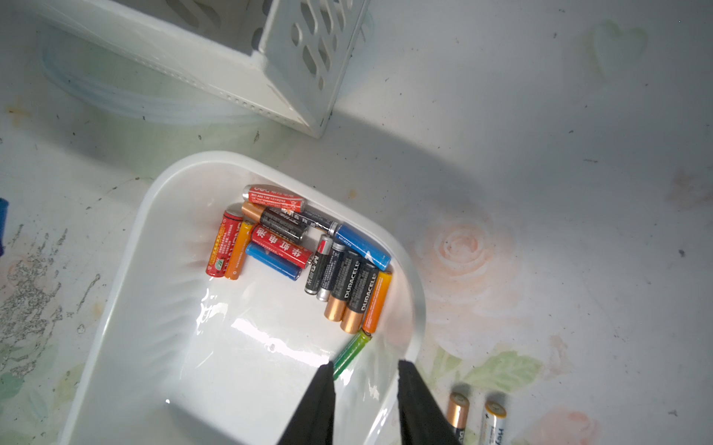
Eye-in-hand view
Prompt: Between the surface at <435, 16> and the surface at <418, 311>, what's closest to the camera? Reply in plain English.
Response: Comparing the surface at <435, 16> and the surface at <418, 311>, the smaller distance from the camera belongs to the surface at <418, 311>.

Prompt: Could you estimate how far the surface at <637, 98> is from the camera? Reply in plain English.
Response: The picture puts the surface at <637, 98> at a depth of 16.8cm.

Prompt: how about the surface at <92, 391>, is it farther than 7cm from the camera
Response: Yes

Prompt: What is the distance between the surface at <452, 172> and the surface at <418, 311>, measured point to point? Reply in plain English.
Response: A string stretched from the surface at <452, 172> to the surface at <418, 311> would measure 10.4cm.

Prompt: Give the depth of the surface at <452, 172> relative to the camera. Reply in plain English.
Response: The surface at <452, 172> lies at roughly 18.2cm from the camera.

Prompt: Find the depth of the surface at <568, 218>. Reply in plain English.
Response: In this image, the depth of the surface at <568, 218> is roughly 17.6cm.

Prompt: Distance of the surface at <606, 394> from the lens? Reply in plain English.
Response: The distance between the lens and the surface at <606, 394> is 18.0cm.

